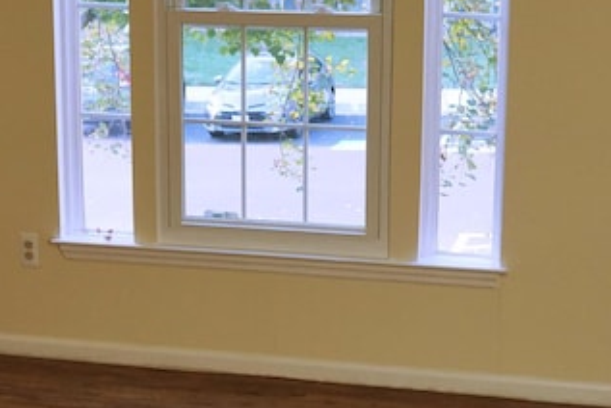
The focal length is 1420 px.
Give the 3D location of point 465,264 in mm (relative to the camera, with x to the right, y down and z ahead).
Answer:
(516, 197, 4645)

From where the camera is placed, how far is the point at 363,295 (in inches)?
186

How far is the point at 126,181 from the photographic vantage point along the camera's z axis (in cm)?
491

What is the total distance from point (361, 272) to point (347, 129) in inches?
18.6

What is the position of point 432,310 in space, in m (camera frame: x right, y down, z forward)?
(0.42, 0.35, 4.69)

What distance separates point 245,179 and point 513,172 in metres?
0.89

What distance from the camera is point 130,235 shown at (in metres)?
4.94

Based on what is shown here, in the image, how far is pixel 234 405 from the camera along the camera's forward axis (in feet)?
15.0

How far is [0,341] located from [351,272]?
51.3 inches

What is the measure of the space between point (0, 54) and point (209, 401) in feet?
4.51

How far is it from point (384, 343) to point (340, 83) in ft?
2.87

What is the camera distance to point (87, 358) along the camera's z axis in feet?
16.3

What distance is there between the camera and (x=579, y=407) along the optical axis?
461cm

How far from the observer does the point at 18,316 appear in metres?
5.00

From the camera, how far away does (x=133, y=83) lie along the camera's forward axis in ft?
15.5

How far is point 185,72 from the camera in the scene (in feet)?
15.5

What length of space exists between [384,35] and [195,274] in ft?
3.41

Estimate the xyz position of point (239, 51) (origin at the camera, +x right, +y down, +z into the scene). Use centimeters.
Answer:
(-21, -50, 466)
